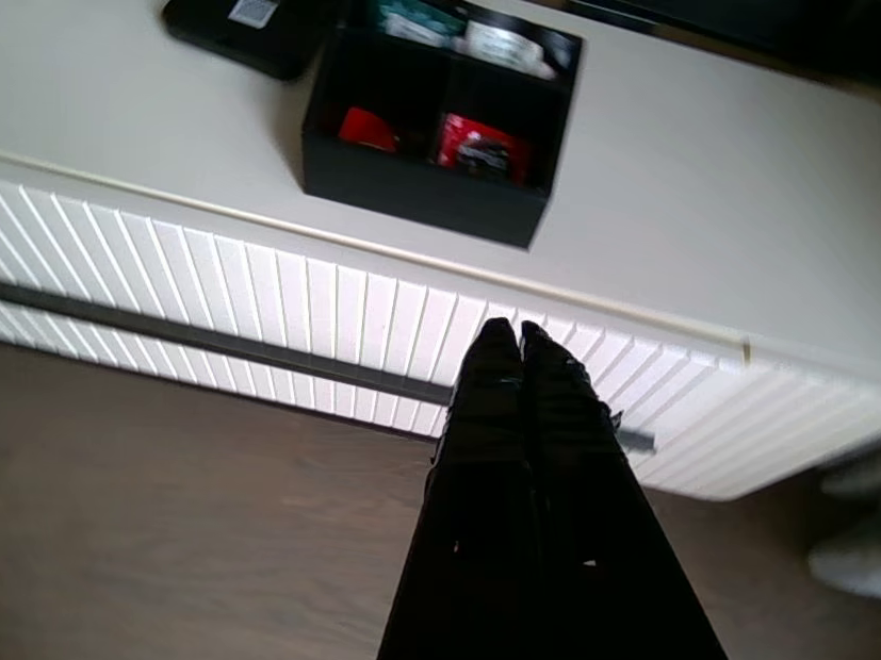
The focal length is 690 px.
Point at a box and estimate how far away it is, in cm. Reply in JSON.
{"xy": [410, 81], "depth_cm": 48.7}
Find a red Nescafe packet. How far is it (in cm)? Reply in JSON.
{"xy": [480, 150], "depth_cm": 49.1}
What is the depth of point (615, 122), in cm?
55.5
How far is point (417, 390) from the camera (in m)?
0.62
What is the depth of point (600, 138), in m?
0.55
